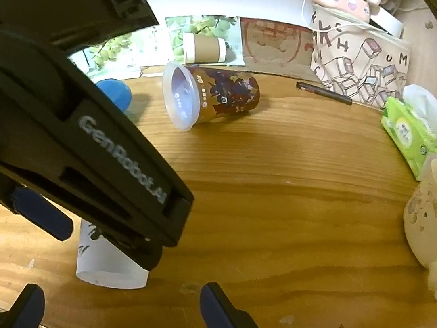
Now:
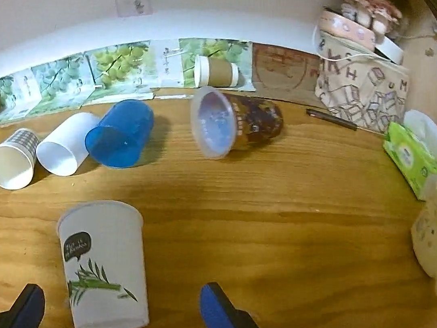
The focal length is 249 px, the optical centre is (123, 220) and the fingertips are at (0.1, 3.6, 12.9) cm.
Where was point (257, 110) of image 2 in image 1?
[226, 82]
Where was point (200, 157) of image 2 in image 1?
[174, 130]
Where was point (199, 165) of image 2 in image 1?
[171, 137]
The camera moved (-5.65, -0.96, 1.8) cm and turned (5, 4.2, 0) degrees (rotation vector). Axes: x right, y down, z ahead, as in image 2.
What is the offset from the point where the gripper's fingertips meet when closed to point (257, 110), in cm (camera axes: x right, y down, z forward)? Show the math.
Match in image 1: (226, 82)
Lens distortion: too large to triangulate
Depth by eye ≈ 24.5 cm
Right of the camera ≈ 16.0 cm
Down from the camera ≈ -13.0 cm
From the fingertips = (right, down, depth) - fingertips = (16.0, -13.0, 24.5) - (0.1, 3.6, 12.9) = (15.9, -16.6, 11.6) cm
Between the fingers? no
